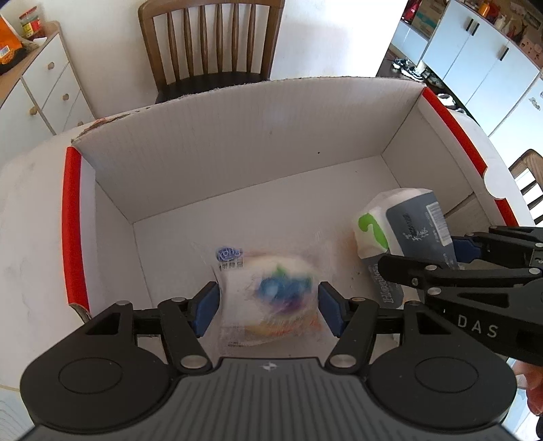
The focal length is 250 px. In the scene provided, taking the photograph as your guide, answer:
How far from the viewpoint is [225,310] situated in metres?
0.126

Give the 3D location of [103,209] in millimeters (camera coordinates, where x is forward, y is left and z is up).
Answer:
(140, 108, 10)

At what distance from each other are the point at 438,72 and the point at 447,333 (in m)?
2.548

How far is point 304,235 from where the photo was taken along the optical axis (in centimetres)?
21.7

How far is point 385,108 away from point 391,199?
0.289 ft

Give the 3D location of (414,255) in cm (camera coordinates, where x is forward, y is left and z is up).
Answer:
(15.6, -10.2, -2.1)

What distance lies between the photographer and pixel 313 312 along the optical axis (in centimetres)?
13.8

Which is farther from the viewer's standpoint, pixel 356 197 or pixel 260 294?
pixel 356 197

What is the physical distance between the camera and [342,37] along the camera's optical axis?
2.601ft

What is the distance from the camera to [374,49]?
86.1 centimetres

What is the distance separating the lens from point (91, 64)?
597mm

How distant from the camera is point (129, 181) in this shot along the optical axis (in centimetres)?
15.6

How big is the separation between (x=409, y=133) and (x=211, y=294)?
0.228 m

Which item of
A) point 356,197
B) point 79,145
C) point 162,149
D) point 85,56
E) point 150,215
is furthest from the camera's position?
point 85,56

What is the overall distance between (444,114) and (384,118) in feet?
0.192

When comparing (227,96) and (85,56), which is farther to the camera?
(85,56)

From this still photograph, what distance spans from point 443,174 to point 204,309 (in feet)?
0.726

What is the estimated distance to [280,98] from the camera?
149mm

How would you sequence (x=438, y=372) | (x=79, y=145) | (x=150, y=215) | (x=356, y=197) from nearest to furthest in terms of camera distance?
1. (x=438, y=372)
2. (x=79, y=145)
3. (x=150, y=215)
4. (x=356, y=197)

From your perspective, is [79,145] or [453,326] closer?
[453,326]

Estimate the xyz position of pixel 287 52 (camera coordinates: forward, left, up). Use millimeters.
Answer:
(832, -75, 683)

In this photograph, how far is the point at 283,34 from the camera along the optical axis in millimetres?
750

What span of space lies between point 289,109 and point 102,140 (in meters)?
0.122
